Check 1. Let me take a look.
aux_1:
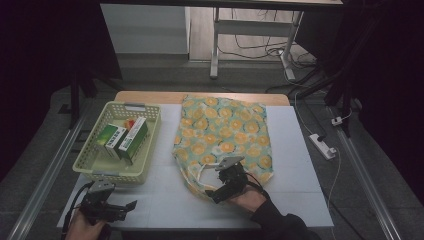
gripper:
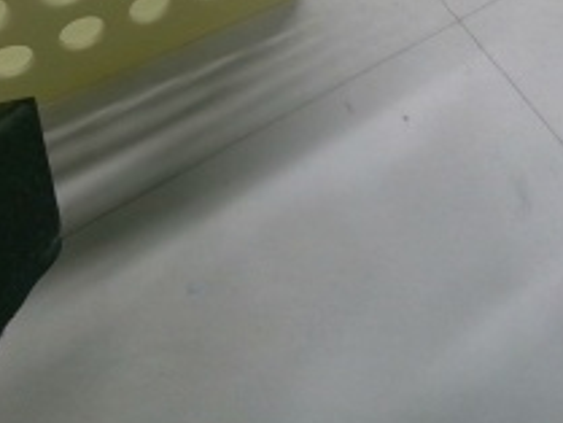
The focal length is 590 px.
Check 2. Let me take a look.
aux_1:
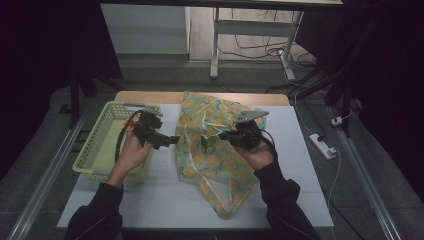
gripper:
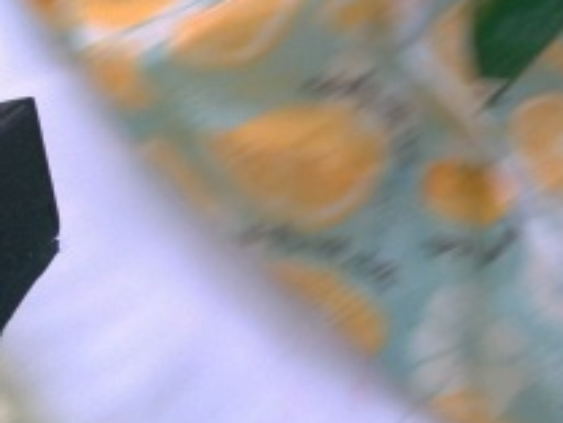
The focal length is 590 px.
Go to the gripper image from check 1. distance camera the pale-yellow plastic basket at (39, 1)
The estimated depth of the pale-yellow plastic basket at (39, 1) from the camera is 10.8 centimetres.
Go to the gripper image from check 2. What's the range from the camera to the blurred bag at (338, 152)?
Along the camera's viewing axis, the blurred bag at (338, 152) is 15.2 centimetres out.
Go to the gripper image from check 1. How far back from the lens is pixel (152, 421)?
Pixel (152, 421) appears at a camera distance of 12.0 centimetres.
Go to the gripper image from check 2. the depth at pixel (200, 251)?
The distance from the camera to pixel (200, 251) comes out to 20.5 centimetres.
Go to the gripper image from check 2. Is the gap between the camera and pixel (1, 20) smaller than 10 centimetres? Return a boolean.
False
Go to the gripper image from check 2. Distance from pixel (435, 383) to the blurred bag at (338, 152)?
Straight-line distance, the blurred bag at (338, 152) to pixel (435, 383): 8.2 centimetres.
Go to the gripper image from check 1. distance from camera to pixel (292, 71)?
The distance from the camera to pixel (292, 71) is 14.8 centimetres.
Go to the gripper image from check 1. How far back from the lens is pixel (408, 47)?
From where the picture was taken, pixel (408, 47) is about 15.3 centimetres away.
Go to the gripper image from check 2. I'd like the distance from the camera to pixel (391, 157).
The camera sees pixel (391, 157) at a depth of 15.3 centimetres.
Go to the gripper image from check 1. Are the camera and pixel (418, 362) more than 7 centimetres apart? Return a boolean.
True
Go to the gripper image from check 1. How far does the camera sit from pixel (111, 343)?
The distance between the lens and pixel (111, 343) is 12.4 centimetres.
